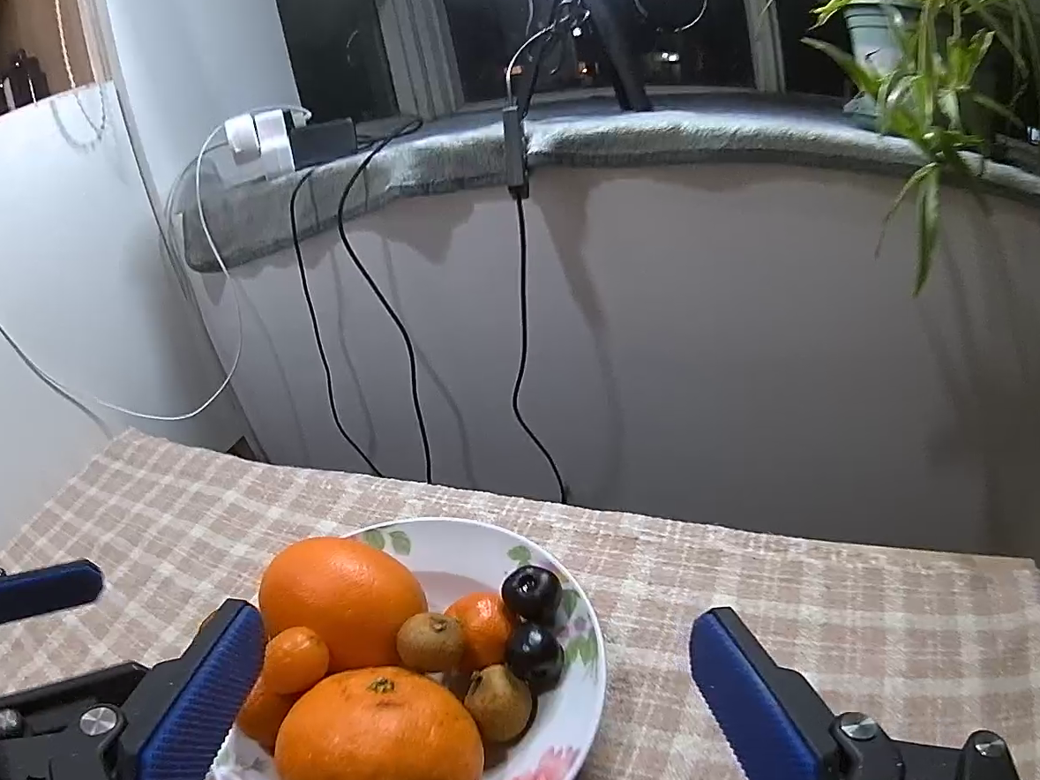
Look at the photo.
Imagine sliding the plate @ (452, 555) to where the dark round fruit @ (531, 591) is: how far left/right, up/down and forward/back does it go, by the camera's axes?
Answer:
0.034 meters to the right; 0.005 meters down; 0.055 meters back
To reach the dark round fruit @ (531, 591) in this image, which way should the grey padded ledge @ (458, 153) go vertically?
Answer:
down
Benchmarked against the dark round fruit @ (531, 591), is the grey padded ledge @ (458, 153) farther or closer from the viewer's standpoint?
Answer:
farther
So the gripper opens to 0.01 meters. Is the dark round fruit @ (531, 591) narrow enough for it?
Answer:
no
